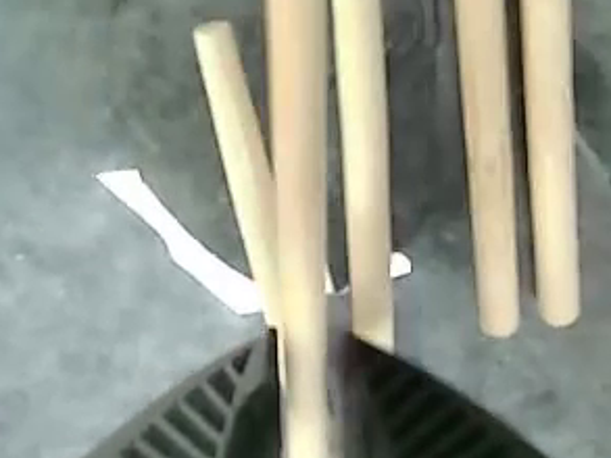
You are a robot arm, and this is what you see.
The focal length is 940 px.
Please tell me the depth of pixel (90, 367) as seen from the camera. Round it. Tell me briefly.
14 cm.
Let me know the depth of pixel (399, 382). Round it. Tell me briefly.
Estimated at 11 cm.
please estimate depth for pixel (74, 271)
Round it. Tell me briefly.
Around 13 cm.
Could you work out the distance between pixel (453, 119) and pixel (74, 271)? Round it. Tell me briefly.
roughly 6 cm
distance camera pixel (151, 338)
Round it. Tell me briefly.
14 cm from the camera.
Depth of pixel (505, 180) from the viewer? Round it. Answer in a sentence.
I'd estimate 12 cm.
If I'm looking through this camera, how far away is pixel (453, 119)? Round it. Answer in a sentence.
Its depth is about 12 cm.
